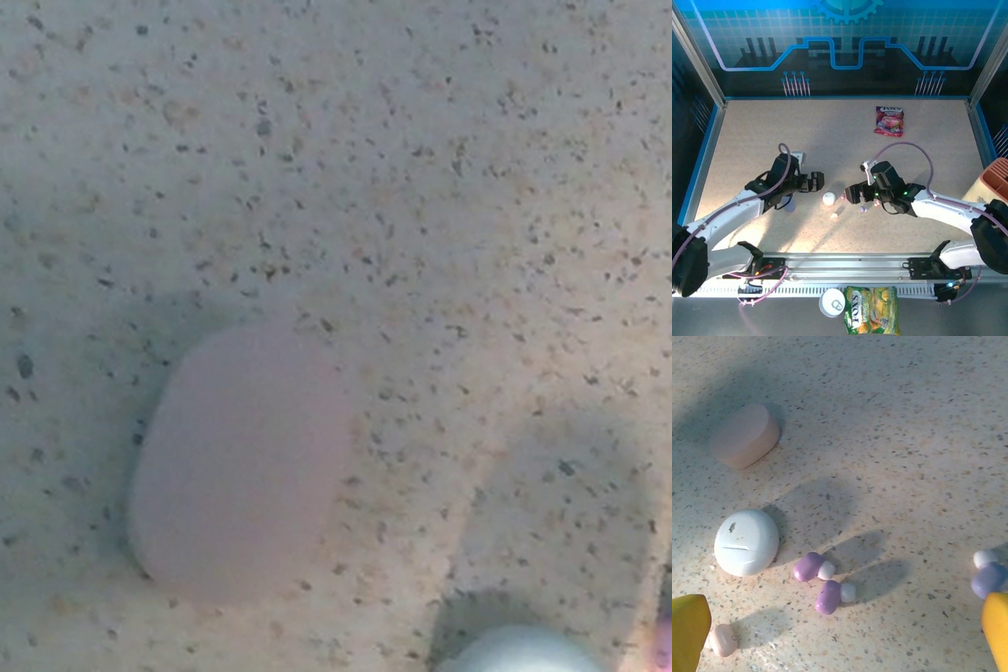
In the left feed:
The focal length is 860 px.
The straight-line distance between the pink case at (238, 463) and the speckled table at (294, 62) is 4.3 inches.
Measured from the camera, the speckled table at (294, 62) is 9.0 inches away.
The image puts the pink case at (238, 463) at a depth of 7.8 inches.
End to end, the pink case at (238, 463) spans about 2.7 inches.
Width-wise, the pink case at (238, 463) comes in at 1.8 inches.
